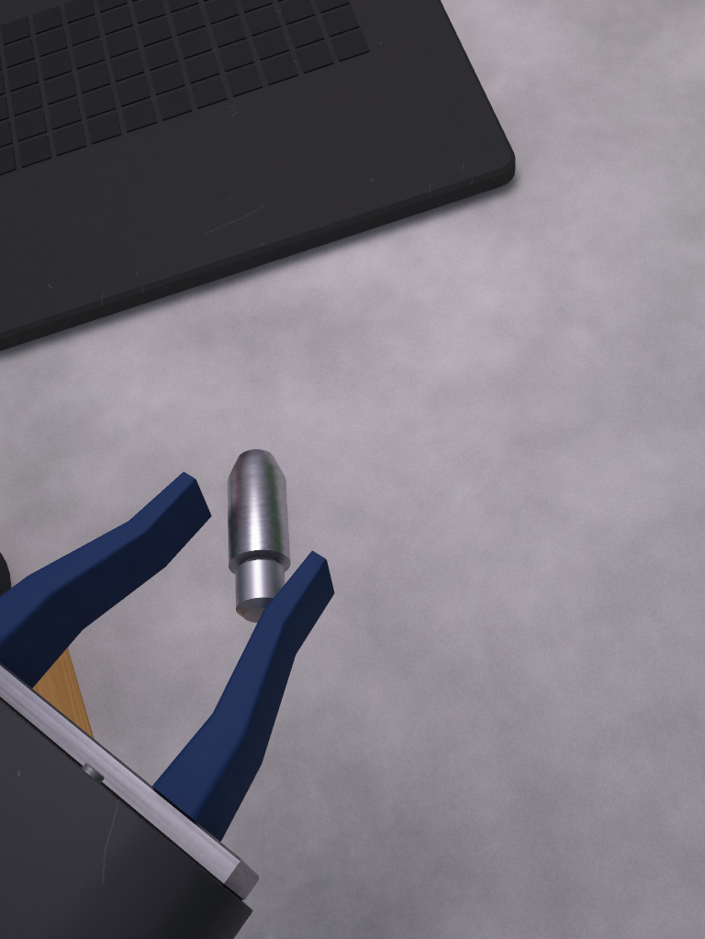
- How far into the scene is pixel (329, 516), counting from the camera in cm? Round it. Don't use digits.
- Thirty-six centimetres
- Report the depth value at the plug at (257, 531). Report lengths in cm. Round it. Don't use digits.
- Twenty-two centimetres
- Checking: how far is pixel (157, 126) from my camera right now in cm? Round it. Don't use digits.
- Forty-five centimetres
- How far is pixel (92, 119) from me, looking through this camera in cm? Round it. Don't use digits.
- Forty-six centimetres
